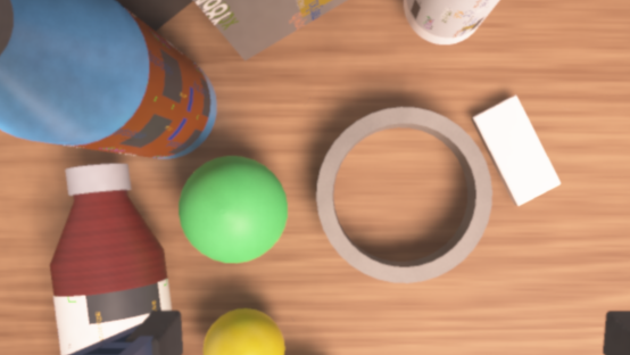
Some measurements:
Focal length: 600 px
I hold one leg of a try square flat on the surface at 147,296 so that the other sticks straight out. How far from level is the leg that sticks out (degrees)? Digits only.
34
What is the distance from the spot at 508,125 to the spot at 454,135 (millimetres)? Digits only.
36
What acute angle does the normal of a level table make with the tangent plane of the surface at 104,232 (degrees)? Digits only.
58
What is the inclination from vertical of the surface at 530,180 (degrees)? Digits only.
90
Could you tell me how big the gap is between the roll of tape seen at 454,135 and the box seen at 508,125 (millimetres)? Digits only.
8
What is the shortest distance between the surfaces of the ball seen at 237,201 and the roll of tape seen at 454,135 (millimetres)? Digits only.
15
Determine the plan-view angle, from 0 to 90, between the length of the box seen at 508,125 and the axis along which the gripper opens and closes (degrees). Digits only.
62
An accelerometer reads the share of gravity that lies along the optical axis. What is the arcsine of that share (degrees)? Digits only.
86
